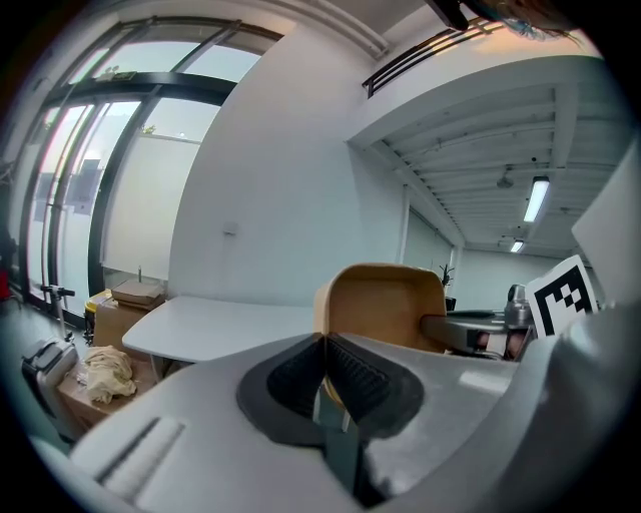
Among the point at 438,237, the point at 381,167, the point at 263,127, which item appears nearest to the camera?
the point at 263,127

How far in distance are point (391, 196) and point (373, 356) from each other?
2.008 metres

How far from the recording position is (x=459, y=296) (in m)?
3.294

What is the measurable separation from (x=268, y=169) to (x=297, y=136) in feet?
1.368

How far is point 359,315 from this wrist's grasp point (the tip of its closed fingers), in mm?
51

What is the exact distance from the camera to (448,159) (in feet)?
4.330

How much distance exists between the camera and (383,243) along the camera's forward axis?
169.0 cm

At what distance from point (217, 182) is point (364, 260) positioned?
1.429 metres

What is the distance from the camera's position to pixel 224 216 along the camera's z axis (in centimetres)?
87.3

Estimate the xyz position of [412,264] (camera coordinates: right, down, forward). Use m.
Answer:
(1.566, 0.099, 2.418)

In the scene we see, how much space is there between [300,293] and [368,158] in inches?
61.57

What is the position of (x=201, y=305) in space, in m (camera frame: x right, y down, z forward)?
(-0.719, 0.279, 0.739)

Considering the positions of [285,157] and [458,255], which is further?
[458,255]

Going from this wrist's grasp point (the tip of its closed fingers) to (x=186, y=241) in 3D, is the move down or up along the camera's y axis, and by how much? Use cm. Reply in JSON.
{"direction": "up", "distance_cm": 15.7}

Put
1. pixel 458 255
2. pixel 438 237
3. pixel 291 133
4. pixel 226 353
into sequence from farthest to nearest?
pixel 458 255
pixel 438 237
pixel 291 133
pixel 226 353

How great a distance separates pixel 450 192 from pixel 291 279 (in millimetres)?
2742

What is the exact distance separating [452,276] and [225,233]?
5227mm

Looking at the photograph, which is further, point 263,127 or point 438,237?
point 438,237

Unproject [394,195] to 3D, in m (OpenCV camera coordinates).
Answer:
(0.908, -0.795, 1.736)

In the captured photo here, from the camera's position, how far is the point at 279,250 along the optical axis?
3.582 feet

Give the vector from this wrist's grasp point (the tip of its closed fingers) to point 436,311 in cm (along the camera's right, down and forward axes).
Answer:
(13.2, 1.2, 4.5)

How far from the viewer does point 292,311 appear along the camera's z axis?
1.009 meters

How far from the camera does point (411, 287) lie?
0.172m

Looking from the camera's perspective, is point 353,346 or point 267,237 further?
point 267,237

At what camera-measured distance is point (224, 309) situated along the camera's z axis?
786mm

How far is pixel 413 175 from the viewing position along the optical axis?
1.767 meters

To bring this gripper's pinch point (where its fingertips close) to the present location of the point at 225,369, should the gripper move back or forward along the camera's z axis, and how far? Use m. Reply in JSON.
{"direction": "back", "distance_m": 0.058}
